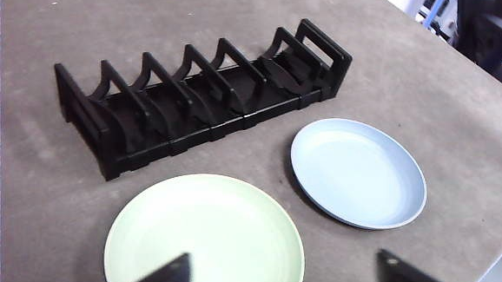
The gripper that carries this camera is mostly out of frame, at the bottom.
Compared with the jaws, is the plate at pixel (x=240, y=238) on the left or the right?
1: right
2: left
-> 2
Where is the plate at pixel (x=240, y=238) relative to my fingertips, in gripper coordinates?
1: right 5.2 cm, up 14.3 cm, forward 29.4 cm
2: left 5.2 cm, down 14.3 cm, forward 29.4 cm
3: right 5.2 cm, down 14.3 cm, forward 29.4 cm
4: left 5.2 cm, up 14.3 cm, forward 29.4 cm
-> 2
